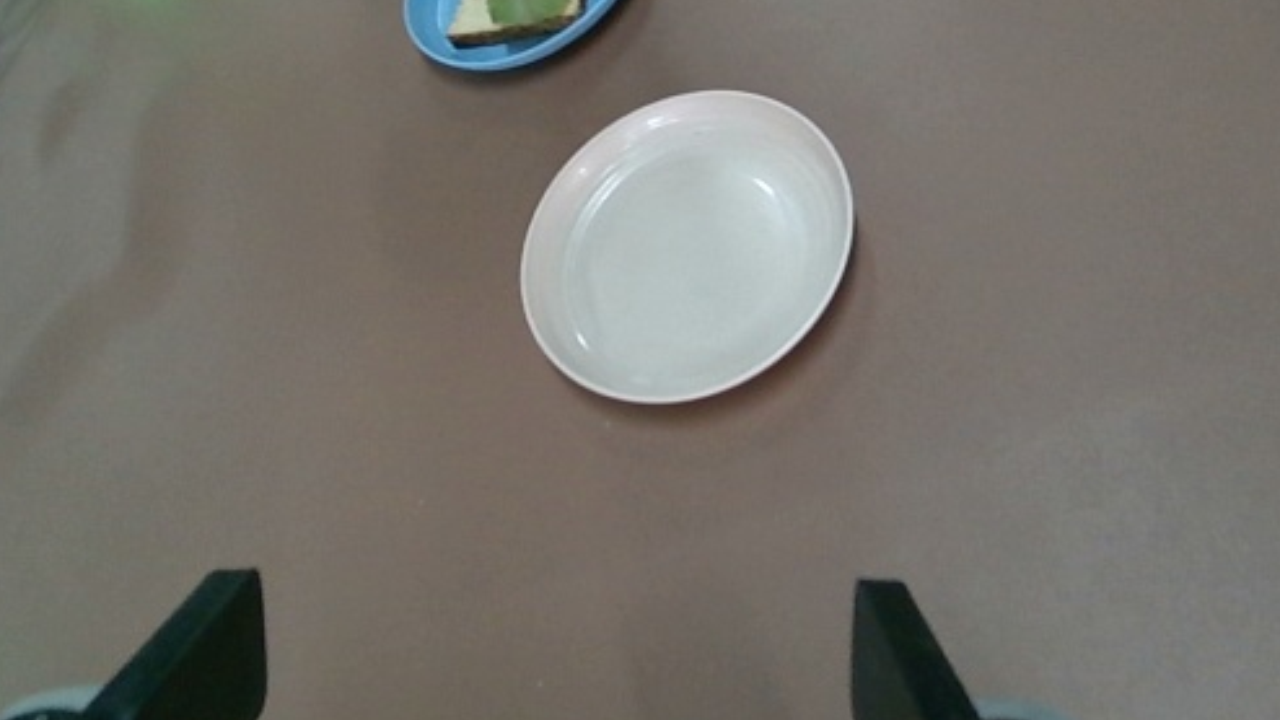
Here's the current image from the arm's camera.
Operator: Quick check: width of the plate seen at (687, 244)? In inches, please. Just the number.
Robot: 7.7
